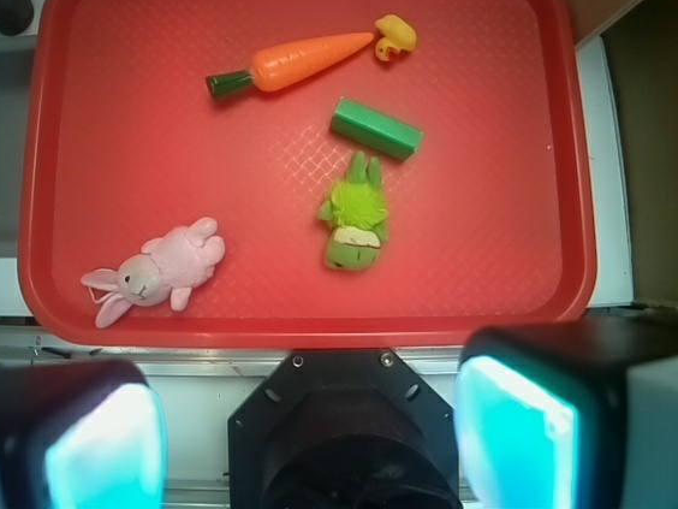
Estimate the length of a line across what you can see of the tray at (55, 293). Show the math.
True size ≈ 40.8 cm
Edges: (25, 146), (584, 146)
Apparent size = 584 - 25 = 559 px
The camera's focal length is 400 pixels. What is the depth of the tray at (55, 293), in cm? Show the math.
Distance = focal length · true size / apparent size = 400 · 40.8 / 559 = 29.2 cm
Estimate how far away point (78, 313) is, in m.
0.270
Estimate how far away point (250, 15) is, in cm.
29.8
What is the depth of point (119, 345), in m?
0.262
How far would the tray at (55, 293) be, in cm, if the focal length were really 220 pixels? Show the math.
Distance = focal length · true size / apparent size = 220 · 40.8 / 559 = 16.1 cm
